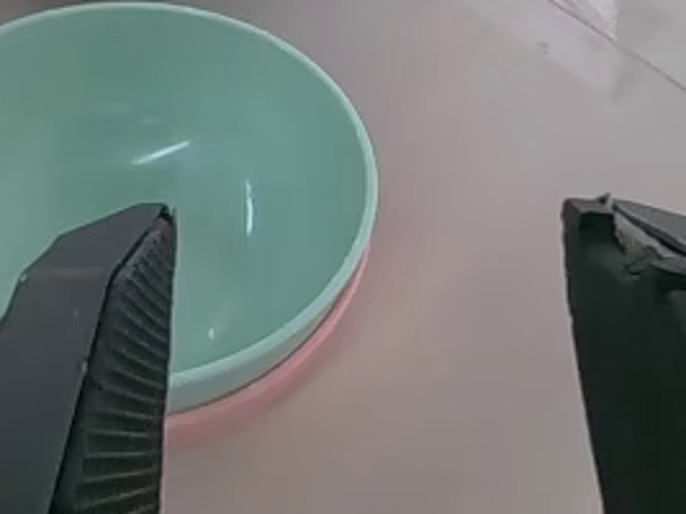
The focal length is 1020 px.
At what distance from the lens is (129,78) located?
30.3 centimetres

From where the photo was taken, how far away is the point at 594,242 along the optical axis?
9.6cm

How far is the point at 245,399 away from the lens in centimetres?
29.2

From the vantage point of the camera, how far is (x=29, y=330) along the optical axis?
72 millimetres

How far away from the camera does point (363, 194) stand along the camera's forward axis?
0.872 ft

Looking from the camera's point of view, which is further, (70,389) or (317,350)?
(317,350)

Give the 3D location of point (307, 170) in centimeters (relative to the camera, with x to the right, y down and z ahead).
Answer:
(-1.1, -2.5, 29.5)

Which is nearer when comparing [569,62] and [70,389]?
[70,389]

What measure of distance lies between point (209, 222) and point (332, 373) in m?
0.060

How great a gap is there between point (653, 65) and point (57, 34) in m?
0.228

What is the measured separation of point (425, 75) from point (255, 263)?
0.111m

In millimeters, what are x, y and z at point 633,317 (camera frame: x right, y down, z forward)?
(23, 5, 83)

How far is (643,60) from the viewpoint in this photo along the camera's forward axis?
0.392m

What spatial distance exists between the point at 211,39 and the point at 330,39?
8.8 cm

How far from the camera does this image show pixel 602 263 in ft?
0.301

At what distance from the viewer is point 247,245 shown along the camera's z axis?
0.309m

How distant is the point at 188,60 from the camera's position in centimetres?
30.2

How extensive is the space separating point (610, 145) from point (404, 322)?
109 mm

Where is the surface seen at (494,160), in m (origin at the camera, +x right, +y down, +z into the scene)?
(0.052, -0.034, 0.353)

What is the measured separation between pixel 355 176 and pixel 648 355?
19.5cm
